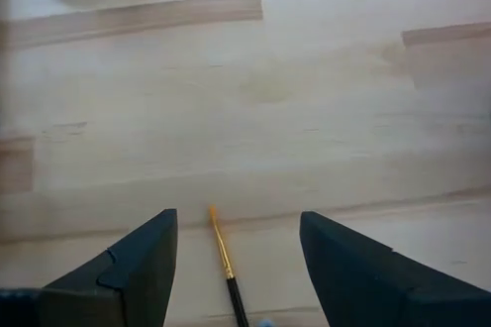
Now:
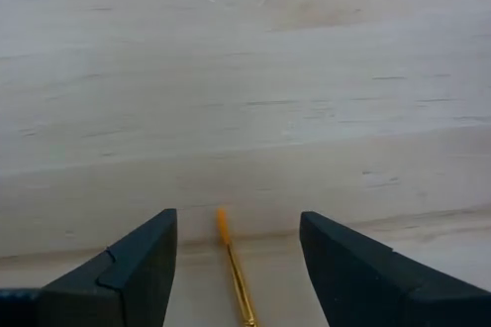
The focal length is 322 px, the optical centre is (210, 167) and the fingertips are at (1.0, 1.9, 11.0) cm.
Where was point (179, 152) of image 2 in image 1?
[187, 172]
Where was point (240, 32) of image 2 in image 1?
[225, 105]
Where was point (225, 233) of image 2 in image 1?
[214, 219]
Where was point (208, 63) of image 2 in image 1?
[206, 123]
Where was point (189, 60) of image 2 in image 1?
[195, 121]
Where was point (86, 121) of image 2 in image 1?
[135, 155]
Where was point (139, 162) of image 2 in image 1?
[164, 178]
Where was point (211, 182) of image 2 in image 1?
[205, 189]
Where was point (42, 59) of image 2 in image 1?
[113, 121]
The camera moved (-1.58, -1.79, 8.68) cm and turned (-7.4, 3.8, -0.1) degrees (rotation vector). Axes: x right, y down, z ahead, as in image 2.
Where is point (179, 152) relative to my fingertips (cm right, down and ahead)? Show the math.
Match in image 1: (187, 172)
Lens distortion: small
Corrected for the turn = (187, 172) rotated by (7.4, -3.8, 0.1) degrees = (165, 130)
Disparity in y = 130 - 152 = -22 px
Pixels from centre = 130 - 167 = -37 px
Depth = (focal length · move down - pixels from centre · move ahead) / disparity = (322 · (-1.79) - (-37) · 8.68) / (-22) = (-576.38 - (-321.16)) / (-22) = -255.22 / (-22) = 11.6 cm
Right of the camera = (x - centre x) · depth / focal length = (179 - 210) · 11.6 / 322 = -1.1 cm
Down from the camera = (y - centre y) · depth / focal length = (152 - 167) · 11.6 / 322 = -0.5 cm
From the fingertips = (right, down, depth) - fingertips = (-1.1, -0.5, 11.6) - (1.0, 1.9, 11.0) = (-2.1, -2.4, 0.6) cm
Between the fingers? no
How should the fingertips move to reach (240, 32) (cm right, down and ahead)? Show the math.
Match in image 1: (225, 105)
Lens distortion: small
Corrected for the turn = (225, 105) rotated by (7.4, -3.8, 0.1) degrees = (204, 61)
Disparity in x = 204 - 240 = -36 px
Pixels from centre = 204 - 210 = -6 px
Depth = (focal length · move right - pixels from centre · move ahead) / disparity = (322 · (-1.58) - (-6) · 8.68) / (-36) = (-508.76 - (-52.08)) / (-36) = -456.68 / (-36) = 12.7 cm
Right of the camera = (x - centre x) · depth / focal length = (240 - 210) · 12.7 / 322 = 1.2 cm
Down from the camera = (y - centre y) · depth / focal length = (32 - 167) · 12.7 / 322 = -5.3 cm
From the fingertips = (right, down, depth) - fingertips = (1.2, -5.3, 12.7) - (1.0, 1.9, 11.0) = (0.2, -7.2, 1.7) cm
Between the fingers? no
